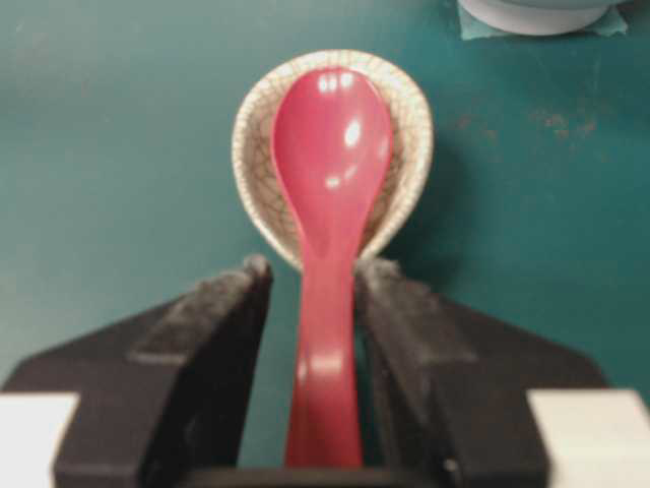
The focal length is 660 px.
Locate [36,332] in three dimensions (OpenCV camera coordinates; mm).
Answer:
(-89, 25, 206)

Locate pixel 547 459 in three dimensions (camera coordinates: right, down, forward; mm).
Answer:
(26, 23, 74)

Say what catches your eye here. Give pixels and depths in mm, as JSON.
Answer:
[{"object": "small speckled dish", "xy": [408, 151], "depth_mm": 209}, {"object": "spoon", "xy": [331, 202], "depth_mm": 199}]

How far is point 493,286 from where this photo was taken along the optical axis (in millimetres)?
204

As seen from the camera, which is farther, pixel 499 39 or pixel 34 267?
pixel 499 39

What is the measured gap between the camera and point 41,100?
0.876 feet

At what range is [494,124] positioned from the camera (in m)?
0.24

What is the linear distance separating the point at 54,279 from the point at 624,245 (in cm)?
18.4

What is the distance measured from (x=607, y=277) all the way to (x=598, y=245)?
1.2 centimetres

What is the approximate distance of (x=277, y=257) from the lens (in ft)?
0.71

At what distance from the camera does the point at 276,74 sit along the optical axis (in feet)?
0.73

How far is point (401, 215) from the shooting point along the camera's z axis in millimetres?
191

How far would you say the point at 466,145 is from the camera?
23.7 cm

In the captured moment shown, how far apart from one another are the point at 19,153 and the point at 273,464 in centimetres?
15.7

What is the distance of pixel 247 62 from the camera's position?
0.27 meters

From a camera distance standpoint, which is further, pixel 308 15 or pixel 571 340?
pixel 308 15

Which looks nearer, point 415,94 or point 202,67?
point 415,94

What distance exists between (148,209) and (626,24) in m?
0.20
